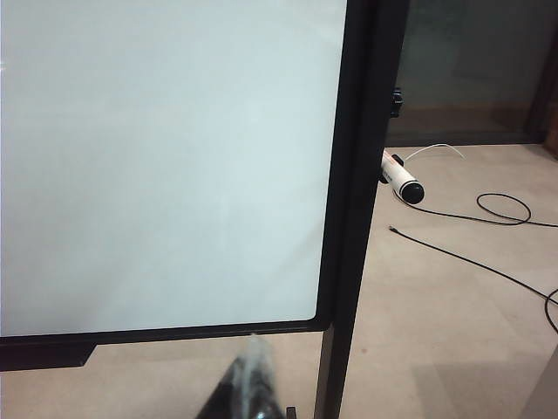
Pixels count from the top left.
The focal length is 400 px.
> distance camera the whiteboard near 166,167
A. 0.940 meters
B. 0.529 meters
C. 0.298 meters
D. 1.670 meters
C
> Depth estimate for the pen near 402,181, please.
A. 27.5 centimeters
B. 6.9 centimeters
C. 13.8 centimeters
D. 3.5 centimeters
A
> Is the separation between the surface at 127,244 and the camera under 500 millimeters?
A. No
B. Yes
B
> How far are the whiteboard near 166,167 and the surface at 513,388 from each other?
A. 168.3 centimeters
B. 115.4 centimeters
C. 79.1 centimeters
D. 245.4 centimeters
B
